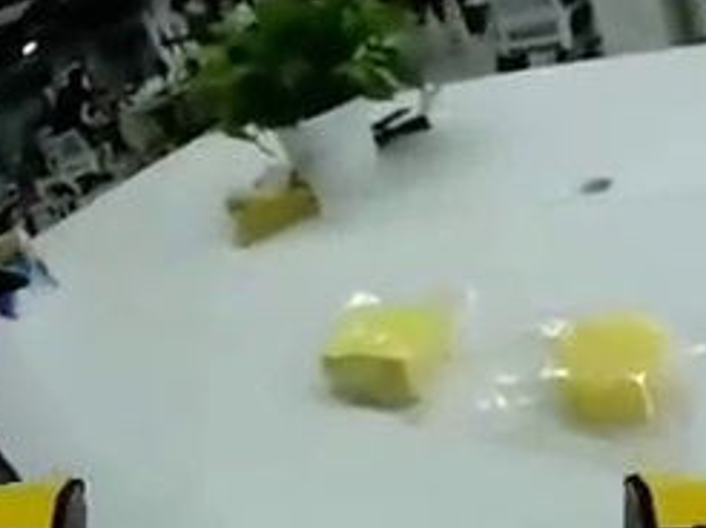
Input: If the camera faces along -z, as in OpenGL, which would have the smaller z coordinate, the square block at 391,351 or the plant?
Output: the plant
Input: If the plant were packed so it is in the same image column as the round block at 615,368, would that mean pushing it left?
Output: no
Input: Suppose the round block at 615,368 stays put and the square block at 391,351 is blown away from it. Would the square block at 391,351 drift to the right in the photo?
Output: no
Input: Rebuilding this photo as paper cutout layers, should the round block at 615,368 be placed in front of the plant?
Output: yes
